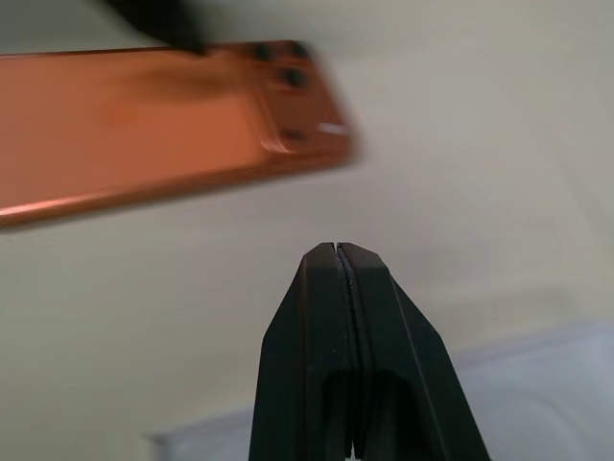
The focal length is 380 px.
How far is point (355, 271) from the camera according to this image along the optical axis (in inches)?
2.94

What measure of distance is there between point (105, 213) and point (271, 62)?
4.99 inches

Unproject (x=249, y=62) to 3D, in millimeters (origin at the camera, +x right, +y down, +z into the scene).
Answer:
(-30, -97, 219)

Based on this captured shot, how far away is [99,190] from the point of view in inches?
6.67

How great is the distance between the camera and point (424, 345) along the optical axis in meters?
0.062

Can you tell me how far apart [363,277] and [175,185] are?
132 mm

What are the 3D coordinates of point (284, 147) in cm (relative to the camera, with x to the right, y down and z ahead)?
(-0.9, -4.4, 20.1)

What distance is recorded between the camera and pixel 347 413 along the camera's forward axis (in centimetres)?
6.1

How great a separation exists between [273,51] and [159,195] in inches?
4.50

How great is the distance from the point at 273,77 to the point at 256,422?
0.202 metres

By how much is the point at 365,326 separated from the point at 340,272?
1.4cm

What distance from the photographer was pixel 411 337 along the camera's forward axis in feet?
0.207

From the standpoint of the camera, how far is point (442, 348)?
62 mm

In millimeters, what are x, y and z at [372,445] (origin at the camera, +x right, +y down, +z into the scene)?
(12, 35, 62)

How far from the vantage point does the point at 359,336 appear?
6.3 centimetres

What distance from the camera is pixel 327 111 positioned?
21.7cm

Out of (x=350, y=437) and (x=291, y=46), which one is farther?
(x=291, y=46)

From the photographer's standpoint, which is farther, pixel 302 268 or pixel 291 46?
pixel 291 46

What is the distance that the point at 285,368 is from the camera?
0.198 ft

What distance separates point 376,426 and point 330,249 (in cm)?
3.7
